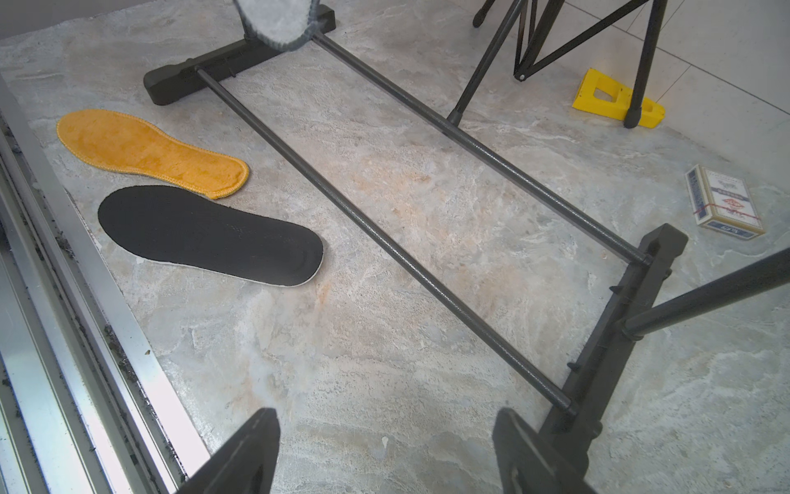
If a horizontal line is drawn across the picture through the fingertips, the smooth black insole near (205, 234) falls above it.
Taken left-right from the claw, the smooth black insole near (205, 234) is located 0.18 m to the left.
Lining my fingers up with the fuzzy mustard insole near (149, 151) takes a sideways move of 0.28 m to the left.
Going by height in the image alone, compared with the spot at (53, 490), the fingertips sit higher.
